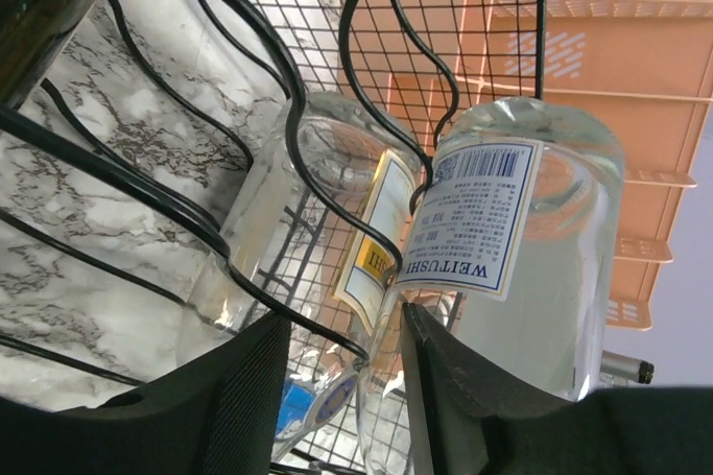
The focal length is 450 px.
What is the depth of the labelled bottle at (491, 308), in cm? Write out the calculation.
Actual span: about 7.6 cm
Edges: (396, 281), (602, 340)
Span in the image = sqrt((602 - 396)^2 + (340 - 281)^2) = 214 px
Depth = focal length * actual span / span in the image = 450 * 7.6 / 214 = 16.0 cm
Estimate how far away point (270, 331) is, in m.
0.120
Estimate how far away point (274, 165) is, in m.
0.214
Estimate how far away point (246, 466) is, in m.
0.096
